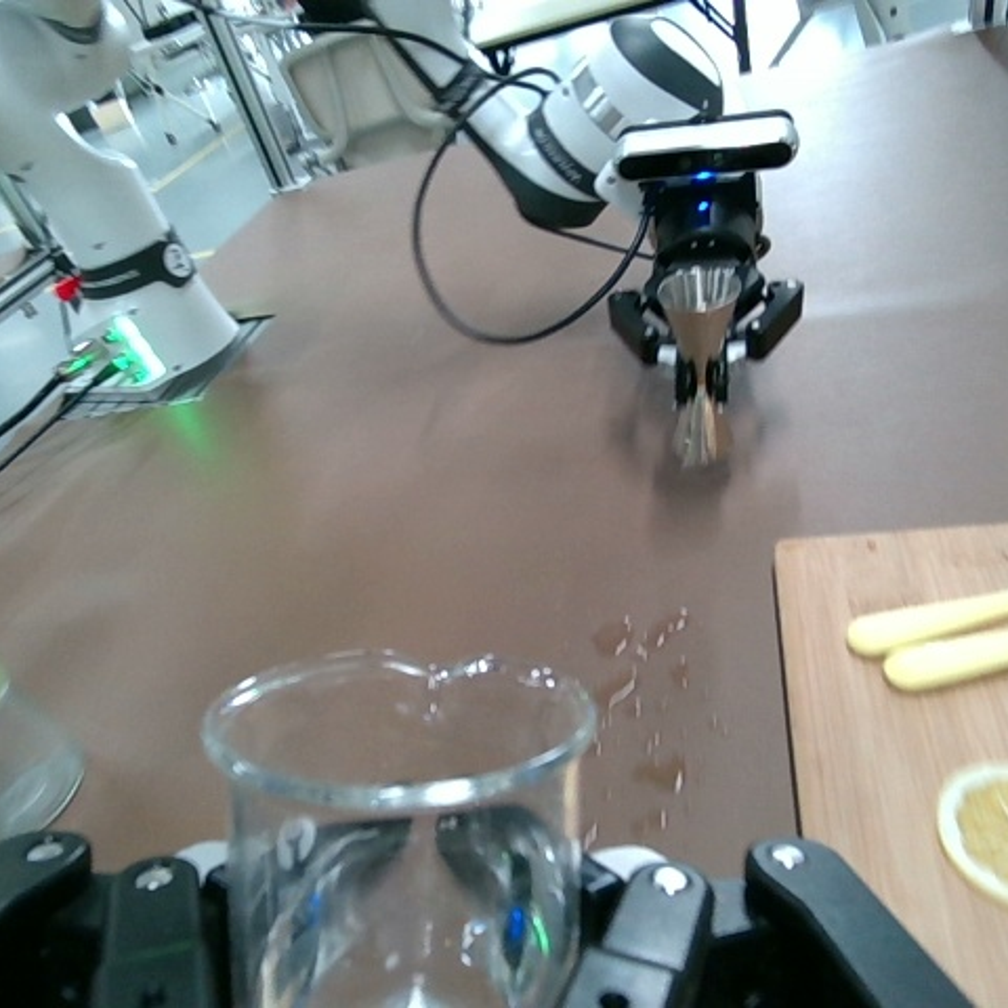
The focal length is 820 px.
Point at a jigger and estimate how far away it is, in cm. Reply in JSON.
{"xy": [700, 295], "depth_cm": 50.5}
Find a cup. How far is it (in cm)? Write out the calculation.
Location: (406, 855)
Edge pixels: (229, 830), (578, 830)
Size in the image = 578 - 229 = 349 px
Physical size ~ 4.8 cm
Depth = focal length * physical size / size in the image = 820 * 4.8 / 349 = 11.3 cm
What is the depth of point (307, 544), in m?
0.640
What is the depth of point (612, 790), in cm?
40.9
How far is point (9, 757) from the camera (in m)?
0.472
